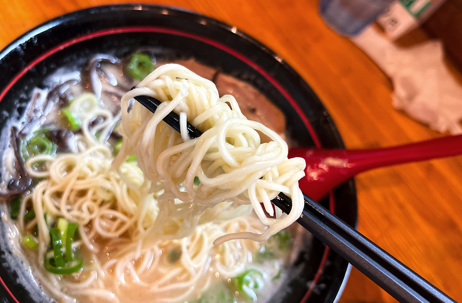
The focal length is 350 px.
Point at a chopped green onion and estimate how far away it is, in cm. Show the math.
Position in the image: (57, 252)
Endpoints: (61, 273), (64, 218)
Apparent span = sqrt((64 - 61)^2 + (273 - 218)^2) = 55 px
True span ≈ 2.7 cm
Distance from the camera = focal length * true span / apparent span = 350 * 2.7 / 55 = 17.2 cm
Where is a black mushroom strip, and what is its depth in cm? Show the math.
Position in the image: (105, 80)
Endpoints: (95, 57), (119, 109)
Apparent span = sqrt((119 - 95)^2 + (109 - 57)^2) = 57 px
True span ≈ 3.5 cm
Distance from the camera = focal length * true span / apparent span = 350 * 3.5 / 57 = 21.5 cm
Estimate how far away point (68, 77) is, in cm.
20.2
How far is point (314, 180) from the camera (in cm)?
19.4
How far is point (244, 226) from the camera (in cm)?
21.0
